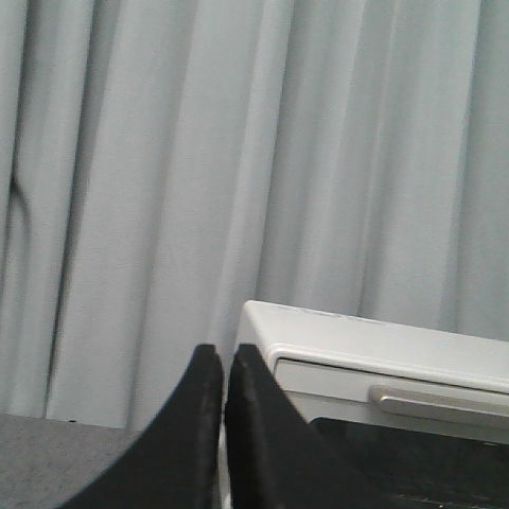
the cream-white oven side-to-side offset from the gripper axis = right 17.2 cm
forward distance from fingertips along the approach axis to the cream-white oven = 22.5 cm
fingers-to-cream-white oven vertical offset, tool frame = down 20.2 cm
